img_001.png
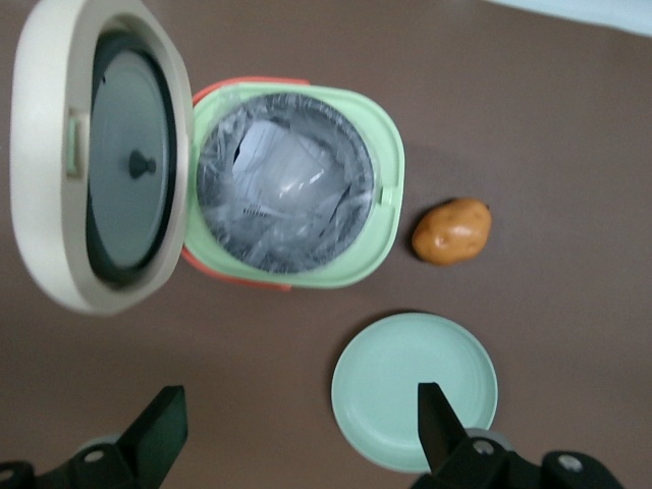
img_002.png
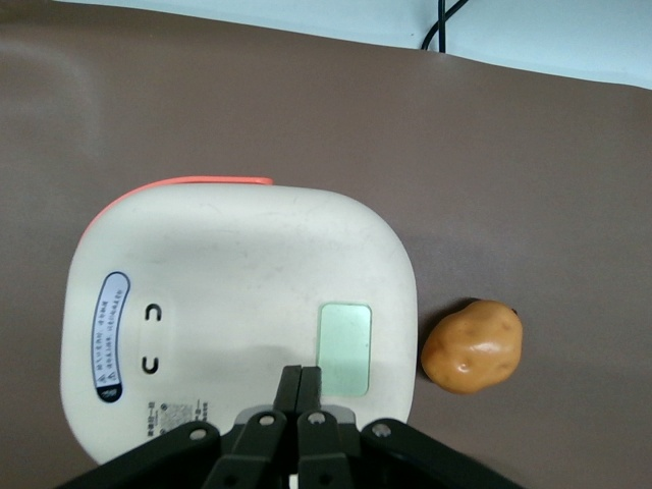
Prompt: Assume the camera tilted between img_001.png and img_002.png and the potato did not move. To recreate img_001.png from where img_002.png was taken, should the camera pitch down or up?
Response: Down.

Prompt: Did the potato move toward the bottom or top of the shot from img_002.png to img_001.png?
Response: Top.

